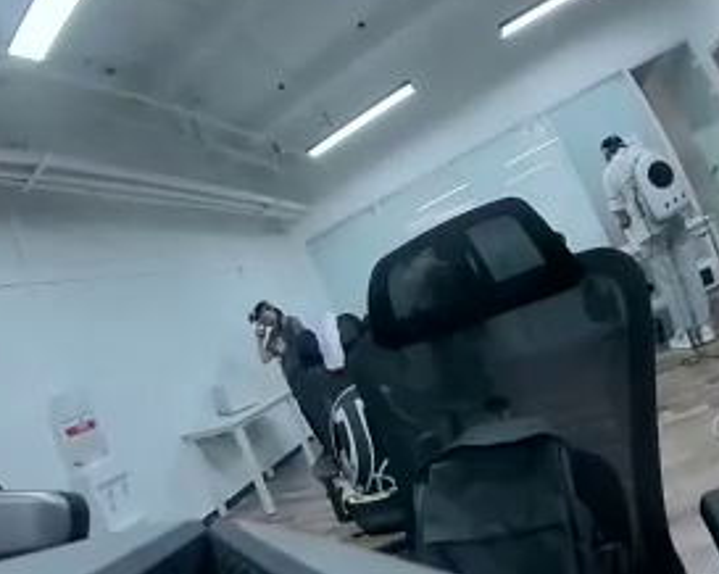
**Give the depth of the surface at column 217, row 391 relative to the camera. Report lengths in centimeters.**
311.3 cm

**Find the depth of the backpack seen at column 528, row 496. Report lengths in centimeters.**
47.6 cm

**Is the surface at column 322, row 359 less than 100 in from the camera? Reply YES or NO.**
YES

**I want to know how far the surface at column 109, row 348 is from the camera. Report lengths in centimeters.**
238.9 cm

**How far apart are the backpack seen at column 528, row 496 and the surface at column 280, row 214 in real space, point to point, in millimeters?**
4889 mm

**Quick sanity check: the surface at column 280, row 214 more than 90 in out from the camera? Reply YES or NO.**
YES

